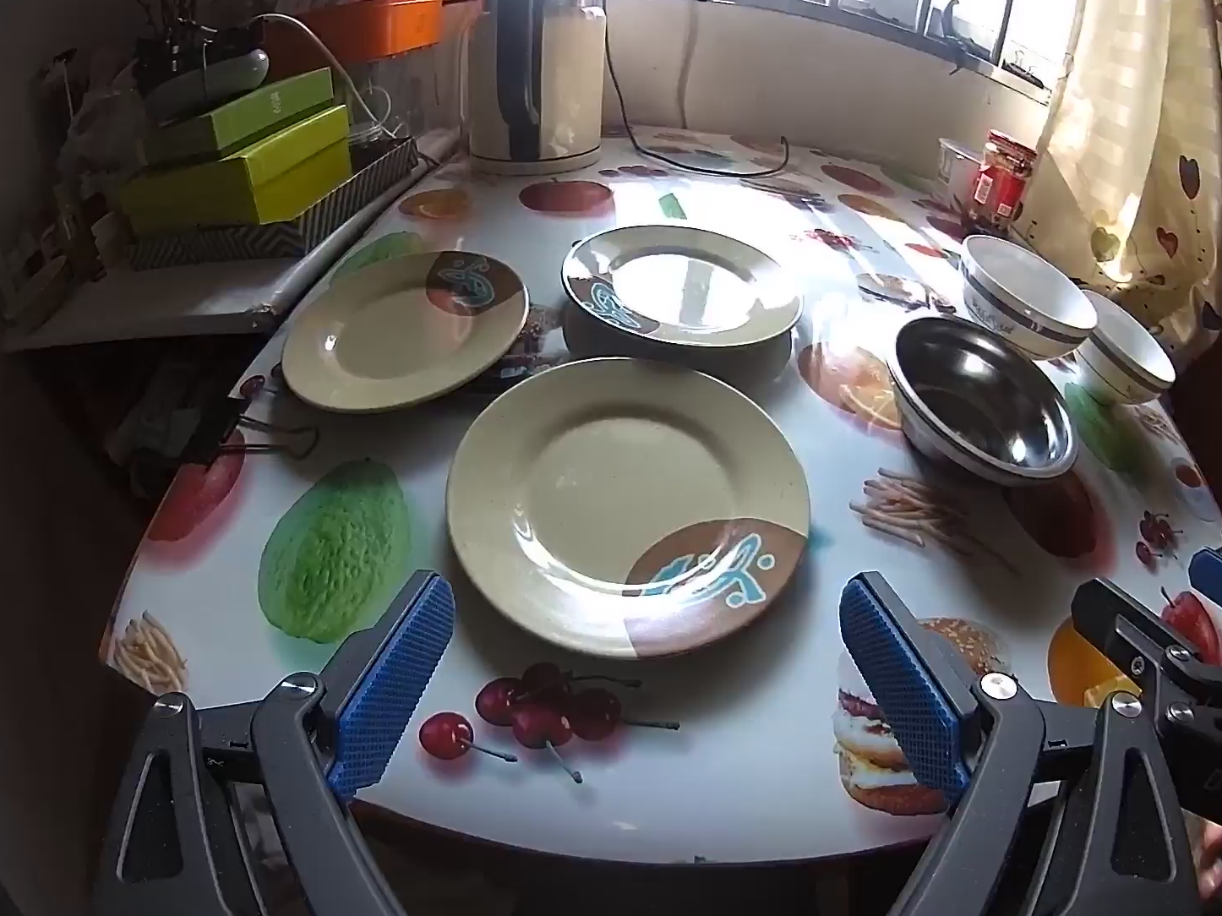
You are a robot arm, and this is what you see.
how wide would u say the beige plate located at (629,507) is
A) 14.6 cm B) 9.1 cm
A)

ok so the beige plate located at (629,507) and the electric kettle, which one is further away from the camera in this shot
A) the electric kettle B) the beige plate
A)

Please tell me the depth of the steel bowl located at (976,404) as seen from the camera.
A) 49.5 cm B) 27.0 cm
B)

